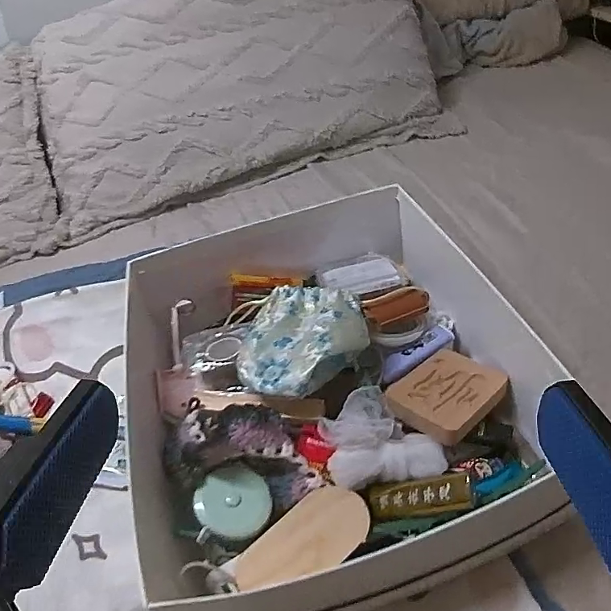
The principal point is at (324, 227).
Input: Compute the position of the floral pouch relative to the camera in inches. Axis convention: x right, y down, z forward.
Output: (-0.8, 2.6, 13.8)
